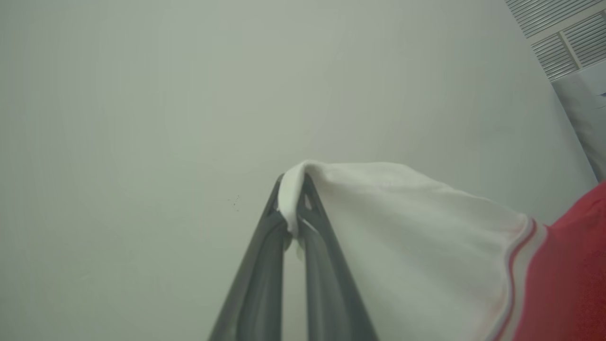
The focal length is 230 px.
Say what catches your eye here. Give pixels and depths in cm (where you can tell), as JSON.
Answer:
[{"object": "plain pale wall", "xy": [142, 94], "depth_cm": 50.6}, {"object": "slatted vent", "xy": [555, 40]}]

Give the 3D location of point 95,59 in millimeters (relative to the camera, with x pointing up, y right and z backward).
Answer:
(230, -463, -500)

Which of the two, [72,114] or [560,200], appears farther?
[560,200]

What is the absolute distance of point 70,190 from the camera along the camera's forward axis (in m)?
0.450

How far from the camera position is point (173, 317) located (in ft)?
1.371

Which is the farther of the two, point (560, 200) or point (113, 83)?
point (560, 200)

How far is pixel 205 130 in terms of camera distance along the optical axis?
1.699 feet

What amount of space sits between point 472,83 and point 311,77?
0.480 m

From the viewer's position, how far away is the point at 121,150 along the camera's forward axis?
1.572 ft

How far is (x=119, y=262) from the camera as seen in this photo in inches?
17.09

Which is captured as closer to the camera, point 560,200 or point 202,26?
point 202,26

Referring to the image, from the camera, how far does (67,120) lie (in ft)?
1.542

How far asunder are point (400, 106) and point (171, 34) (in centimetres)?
59.2

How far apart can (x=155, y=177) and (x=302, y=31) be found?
1.624 feet

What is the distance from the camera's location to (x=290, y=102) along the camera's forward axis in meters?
0.562

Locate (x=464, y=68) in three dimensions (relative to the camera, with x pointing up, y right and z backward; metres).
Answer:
(0.273, 0.471, -0.665)

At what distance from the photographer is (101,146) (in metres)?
0.473

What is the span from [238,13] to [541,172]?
96.2 cm
